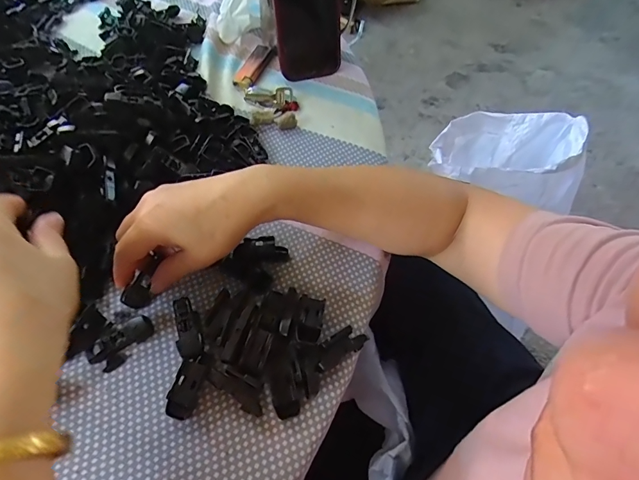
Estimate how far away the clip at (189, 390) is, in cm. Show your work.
Endpoints: (204, 352), (179, 420)
Physical size ≈ 5.1 cm
Size in pixels = √((204 - 179)² + (420 - 352)²) = 72 px
Focal length ≈ 380 px
Depth = focal length × physical size / size in pixels = 380 × 5.1 / 72 = 26.9 cm
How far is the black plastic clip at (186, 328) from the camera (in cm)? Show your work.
Endpoints: (184, 296), (191, 359)
Physical size ≈ 4.8 cm
Size in pixels = √((191 - 184)² + (359 - 296)²) = 63 px
Depth = focal length × physical size / size in pixels = 380 × 4.8 / 63 = 29.0 cm
